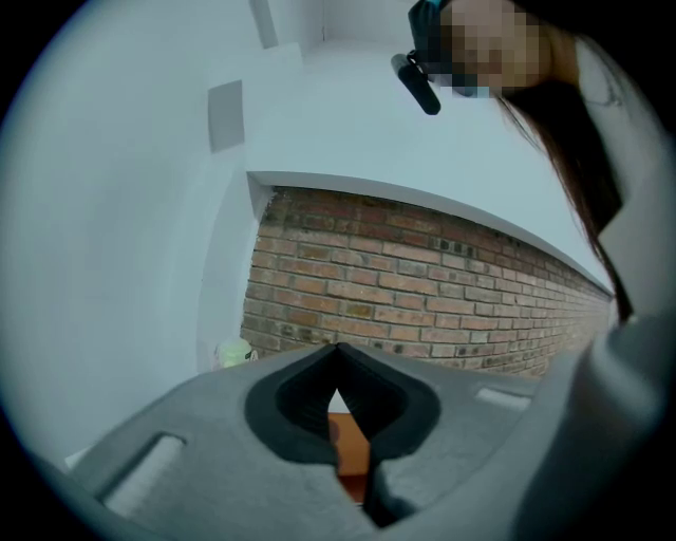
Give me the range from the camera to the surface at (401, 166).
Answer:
0.449 metres.
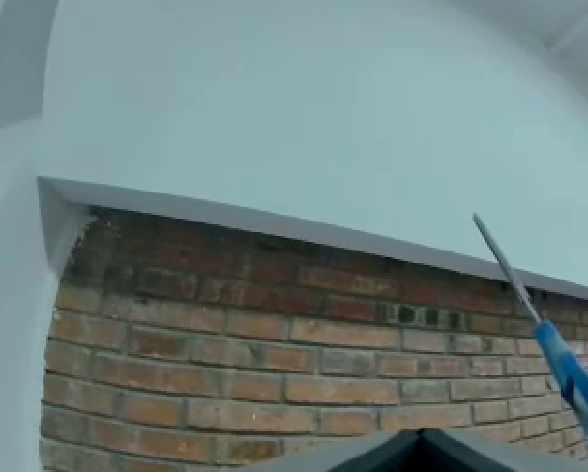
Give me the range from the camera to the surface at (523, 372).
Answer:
0.558 metres.
